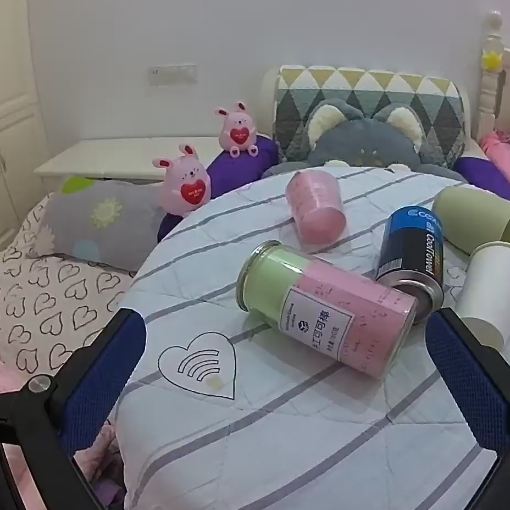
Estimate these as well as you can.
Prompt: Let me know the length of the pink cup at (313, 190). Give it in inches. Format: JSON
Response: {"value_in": 3.5}

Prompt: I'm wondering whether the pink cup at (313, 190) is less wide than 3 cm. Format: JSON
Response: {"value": false}

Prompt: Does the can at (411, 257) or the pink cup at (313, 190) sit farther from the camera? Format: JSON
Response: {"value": "pink cup"}

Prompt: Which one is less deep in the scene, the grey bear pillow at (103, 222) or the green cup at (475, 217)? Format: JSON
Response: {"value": "green cup"}

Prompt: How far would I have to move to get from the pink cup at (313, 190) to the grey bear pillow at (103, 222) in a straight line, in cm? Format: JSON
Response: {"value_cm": 86.0}

